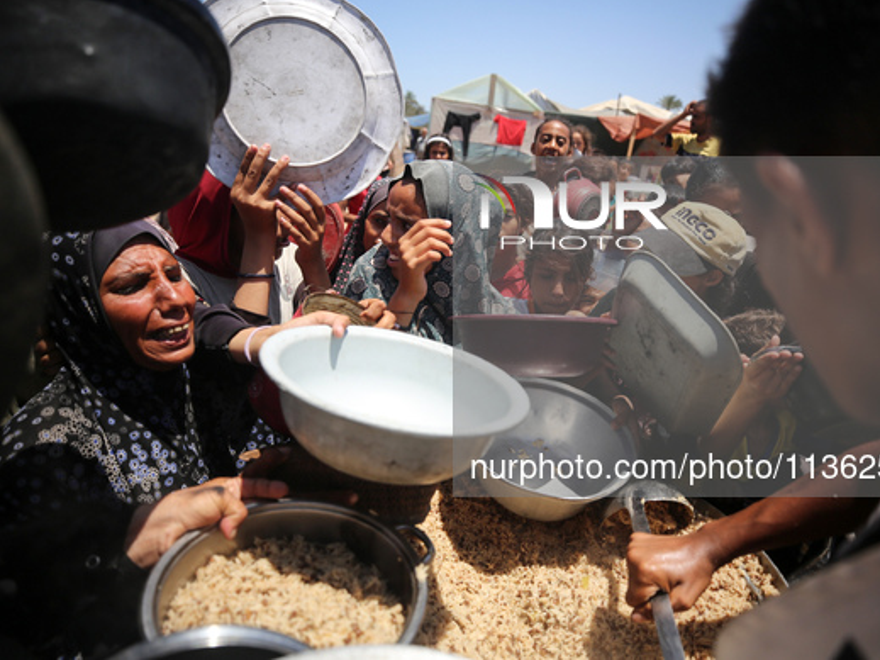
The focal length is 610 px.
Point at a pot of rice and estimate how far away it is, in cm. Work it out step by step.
Position in the image: (294, 579)
Endpoints: (148, 582), (426, 576)
Apparent size = sqrt((426 - 148)^2 + (582 - 576)^2) = 278 px
Actual size: about 29.0 cm
Distance from the camera = focal length * actual size / apparent size = 610 * 29.0 / 278 = 63.6 cm
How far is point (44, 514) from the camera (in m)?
0.683
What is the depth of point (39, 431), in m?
0.746
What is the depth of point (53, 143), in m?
0.351
